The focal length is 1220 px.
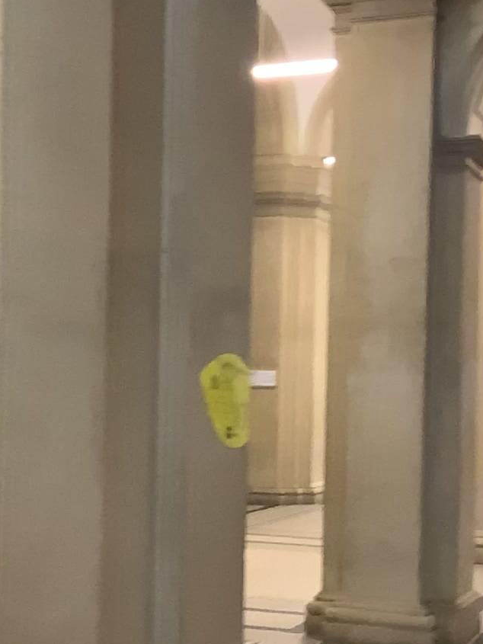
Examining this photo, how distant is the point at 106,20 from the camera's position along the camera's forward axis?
351 cm

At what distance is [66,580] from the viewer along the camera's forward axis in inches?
126

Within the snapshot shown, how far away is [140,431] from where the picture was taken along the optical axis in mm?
3748

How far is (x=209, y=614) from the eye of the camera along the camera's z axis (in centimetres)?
399

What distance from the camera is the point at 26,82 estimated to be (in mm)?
2959

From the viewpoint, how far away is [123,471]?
3.70m

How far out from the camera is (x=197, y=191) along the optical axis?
3.95 m
